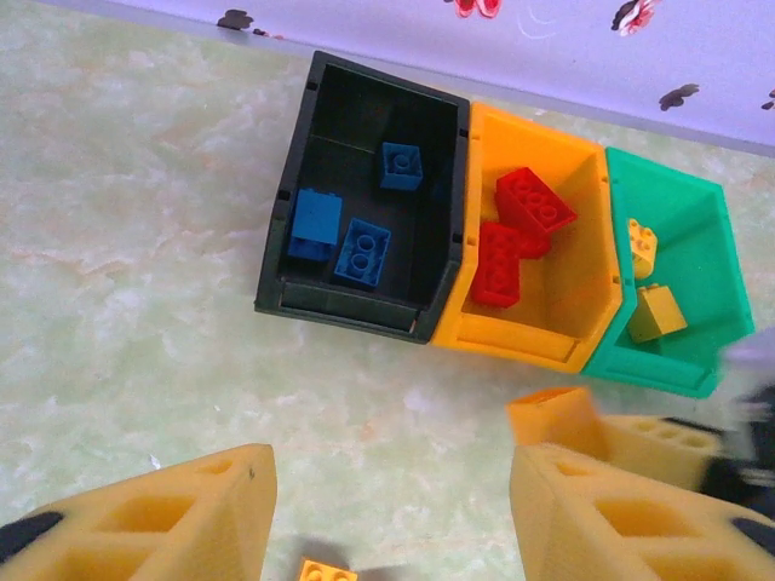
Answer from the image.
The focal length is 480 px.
the orange bin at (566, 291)/the blue lego at (319, 211) closer to jaws: The blue lego
forward reach from fingertips to the blue brick at (365, 247): 25.7 cm
required lateral move for the blue brick at (365, 247): Left
